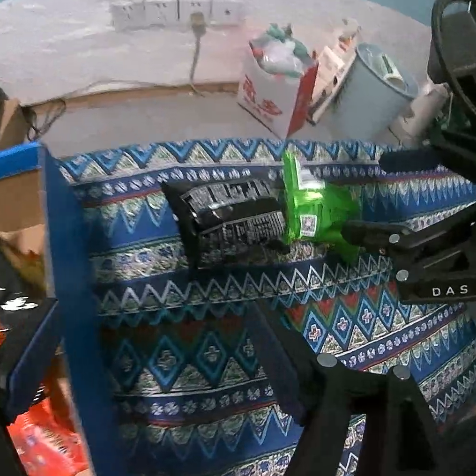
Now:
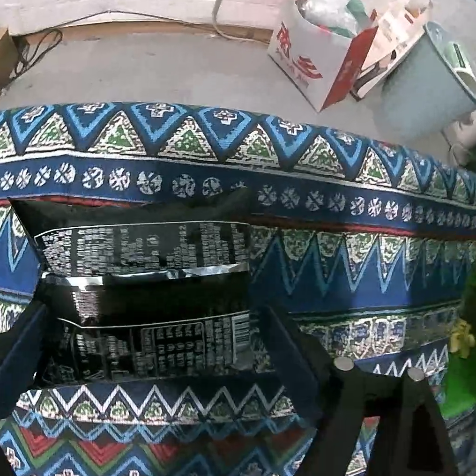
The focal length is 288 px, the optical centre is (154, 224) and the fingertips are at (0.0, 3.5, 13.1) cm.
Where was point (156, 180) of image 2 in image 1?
[221, 173]
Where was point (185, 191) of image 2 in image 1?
[235, 176]
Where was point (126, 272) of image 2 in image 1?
[234, 199]
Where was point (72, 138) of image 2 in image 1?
[176, 158]
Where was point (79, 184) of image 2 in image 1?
[186, 179]
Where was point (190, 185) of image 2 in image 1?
[237, 174]
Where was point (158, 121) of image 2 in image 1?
[215, 146]
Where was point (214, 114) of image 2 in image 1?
[239, 141]
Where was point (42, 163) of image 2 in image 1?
[161, 172]
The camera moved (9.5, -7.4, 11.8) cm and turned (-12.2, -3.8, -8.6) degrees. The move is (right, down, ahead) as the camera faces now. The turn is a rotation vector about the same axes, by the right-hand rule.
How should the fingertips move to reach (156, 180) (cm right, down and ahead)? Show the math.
In image 1: (221, 173)
Lens distortion: small
Without the rotation = (221, 173) rotated by (12.2, 3.8, 8.6) degrees = (259, 118)
Disparity in x = 259 − 156 = 103 px
Pixels from centre = 259 − 154 = 105 px
Depth = (focal length × move right − pixels from centre × move ahead) ÷ disparity = (288 × 9.5 − 105 × 11.8) ÷ 103 = (2736 − 1239) ÷ 103 = 1497 ÷ 103 = 14.5 cm
Right of the camera = (x − centre x) × depth ÷ focal length = (156 − 154) × 14.5 ÷ 288 = 0.1 cm
Down from the camera = (y − centre y) × depth ÷ focal length = (180 − 224) × 14.5 ÷ 288 = -2.2 cm
From the fingertips = (right, down, depth) − fingertips = (0.1, -2.2, 14.5) − (0.0, 3.5, 13.1) = (0.1, -5.7, 1.4) cm
If I closed now, would that point be between the fingertips? no
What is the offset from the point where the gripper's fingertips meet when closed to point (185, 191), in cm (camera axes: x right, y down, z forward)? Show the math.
In image 1: (235, 176)
Lens distortion: too large to triangulate
Depth ≈ 13.8 cm
Right of the camera = (x − centre x) × depth ÷ focal length = (185 − 154) × 13.8 ÷ 288 = 1.5 cm
Down from the camera = (y − centre y) × depth ÷ focal length = (191 − 224) × 13.8 ÷ 288 = -1.6 cm
From the fingertips = (right, down, depth) − fingertips = (1.5, -1.6, 13.8) − (0.0, 3.5, 13.1) = (1.5, -5.1, 0.7) cm
If I closed now, would that point be between the fingertips? no
